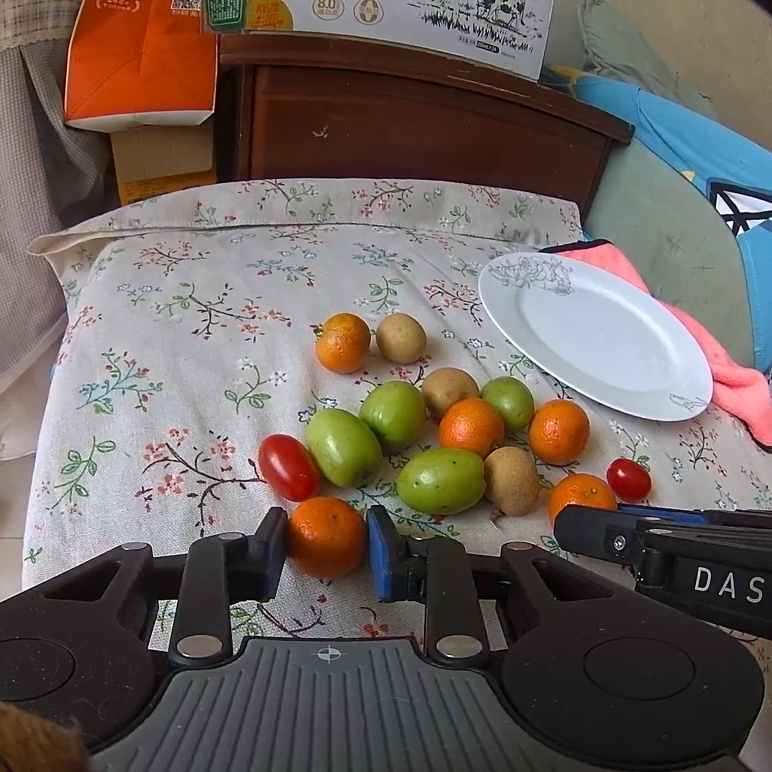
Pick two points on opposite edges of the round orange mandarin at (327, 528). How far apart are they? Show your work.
True size ~ 3.0 cm
Endpoints: (327, 496), (327, 579)
Size in the image = 579 - 496 = 83 px
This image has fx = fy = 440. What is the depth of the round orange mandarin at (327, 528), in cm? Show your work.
Distance from the camera = focal length * true size / size in the image = 440 * 3.0 / 83 = 15.9 cm
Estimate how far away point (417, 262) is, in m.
0.333
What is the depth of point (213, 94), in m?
0.367
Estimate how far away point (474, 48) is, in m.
0.343
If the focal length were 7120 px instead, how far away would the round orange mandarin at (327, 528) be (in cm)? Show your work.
Distance from the camera = focal length * true size / size in the image = 7120 * 3.0 / 83 = 257.3 cm
